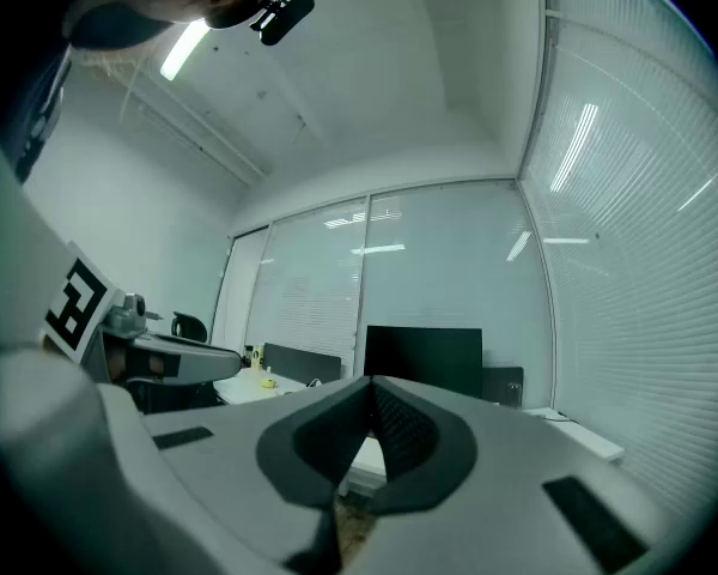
Query: Which is nearer to the camera, would you say: the monitor at (423,361) or the spot at pixel (329,141)?
Result: monitor at (423,361)
Query: How far back from the lens is the spot at pixel (241,282), in m? Just the number.
Result: 2.10
Query: How far is it from the spot at pixel (250,169) over to the monitor at (423,361), in m? Just the number.
Result: 3.61
Query: Out of the spot at pixel (287,373) and the spot at pixel (250,169), which is closer in?
Result: spot at pixel (287,373)
Query: So how far away from us is the spot at pixel (384,175) in this picture, in m? Just the number.
Result: 1.49
Query: Work out how far the spot at pixel (384,175) is from the spot at pixel (280,224). Answer in m. Just the number.
Result: 1.28
